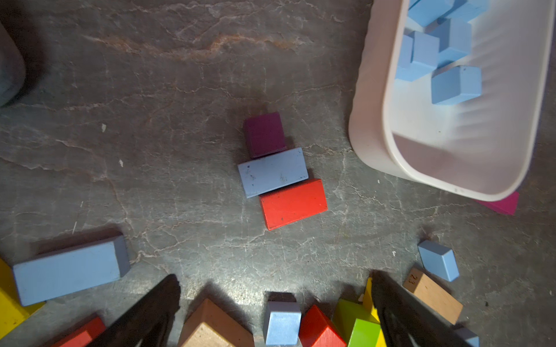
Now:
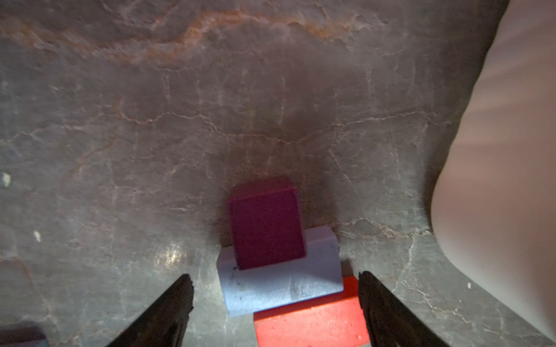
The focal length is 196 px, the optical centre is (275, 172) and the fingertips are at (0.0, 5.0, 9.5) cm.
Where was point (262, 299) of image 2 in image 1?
[264, 184]
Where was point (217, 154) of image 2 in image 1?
[231, 109]
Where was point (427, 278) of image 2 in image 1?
[355, 178]
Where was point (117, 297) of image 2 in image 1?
[172, 202]
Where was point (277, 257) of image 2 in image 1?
[273, 149]
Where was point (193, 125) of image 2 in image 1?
[217, 93]
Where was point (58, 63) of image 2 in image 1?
[139, 60]
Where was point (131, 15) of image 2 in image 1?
[181, 35]
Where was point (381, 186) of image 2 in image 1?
[322, 125]
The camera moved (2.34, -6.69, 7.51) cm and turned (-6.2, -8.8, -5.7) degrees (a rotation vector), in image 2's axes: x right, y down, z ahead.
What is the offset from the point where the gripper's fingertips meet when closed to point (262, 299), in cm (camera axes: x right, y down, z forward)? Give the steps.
Same point in image 1: (264, 184)
Lens distortion: small
With the camera's turn undone = (264, 184) rotated by (6.2, 8.8, 5.7) degrees = (294, 163)
Disparity in y = 163 - 299 = -136 px
Pixels from centre = 163 - 172 = -9 px
Depth = (focal length × move down - pixels from centre × move ahead) / disparity = (196 × (-6.69) - (-9) × 7.51) / (-136) = (-1311.24 - (-67.59)) / (-136) = -1243.65 / (-136) = 9.1 cm
Right of the camera ≈ -0.6 cm
Down from the camera ≈ 5.6 cm
Offset = (right, down, depth) - fingertips = (-0.6, 5.6, 9.1) - (0.0, 5.0, 9.5) = (-0.6, 0.6, -0.4) cm
Between the fingers? yes
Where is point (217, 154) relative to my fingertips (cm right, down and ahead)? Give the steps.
Same point in image 1: (231, 109)
Lens distortion: small, but non-square pixels can throw off triangulation
Depth ≈ 10.1 cm
Right of the camera = (x - centre x) × depth / focal length = (217 - 275) × 10.1 / 196 = -3.0 cm
Down from the camera = (y - centre y) × depth / focal length = (154 - 172) × 10.1 / 196 = -0.9 cm
Offset = (right, down, depth) - fingertips = (-3.0, -0.9, 10.1) - (0.0, 5.0, 9.5) = (-3.0, -5.9, 0.6) cm
Between the fingers? no
